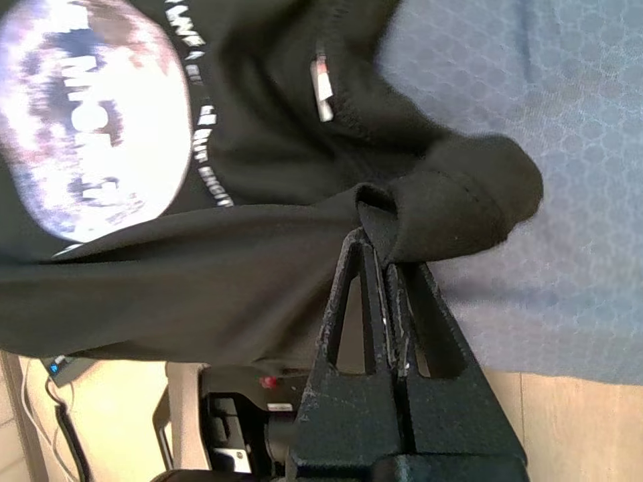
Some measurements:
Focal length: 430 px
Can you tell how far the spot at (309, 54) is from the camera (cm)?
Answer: ~17.0 centimetres
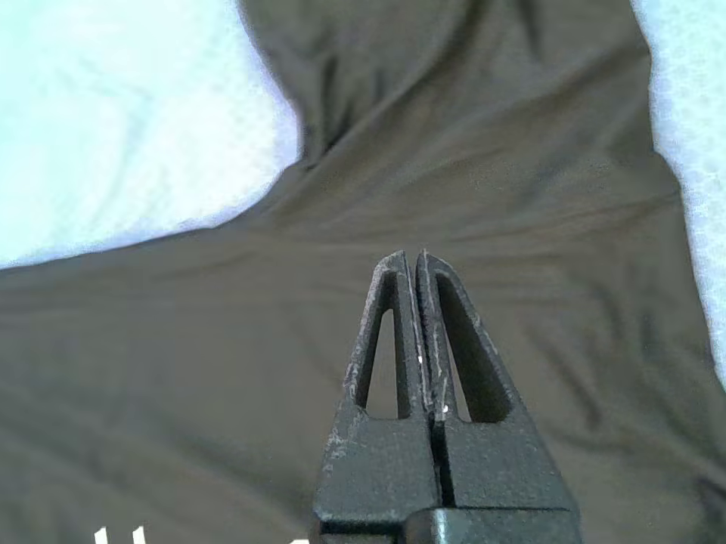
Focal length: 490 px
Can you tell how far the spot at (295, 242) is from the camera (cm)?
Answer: ~24.9 centimetres
